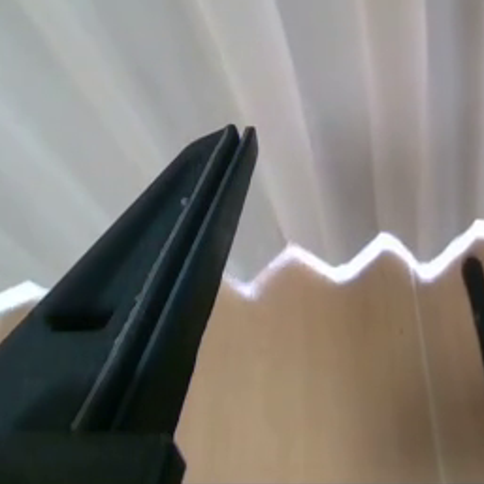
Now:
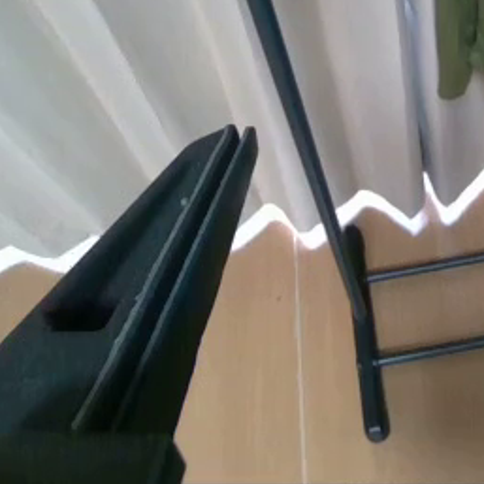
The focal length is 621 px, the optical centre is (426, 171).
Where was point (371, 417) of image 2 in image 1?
out of view
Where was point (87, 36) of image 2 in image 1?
[260, 66]
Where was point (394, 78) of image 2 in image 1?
out of view
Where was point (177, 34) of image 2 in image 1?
[344, 64]
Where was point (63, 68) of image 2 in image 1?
[221, 97]
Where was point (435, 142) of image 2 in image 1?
out of view
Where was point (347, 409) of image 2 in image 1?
out of view
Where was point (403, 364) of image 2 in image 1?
out of view
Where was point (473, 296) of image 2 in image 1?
out of view
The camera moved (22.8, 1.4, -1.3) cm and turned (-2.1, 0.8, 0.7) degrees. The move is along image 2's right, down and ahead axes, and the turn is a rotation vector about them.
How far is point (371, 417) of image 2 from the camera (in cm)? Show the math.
Same point in image 1: out of view, so can't triangulate
Depth by eye ≈ 102.3 cm
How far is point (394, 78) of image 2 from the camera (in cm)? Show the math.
Same point in image 1: out of view, so can't triangulate
Depth by eye ≈ 93.9 cm
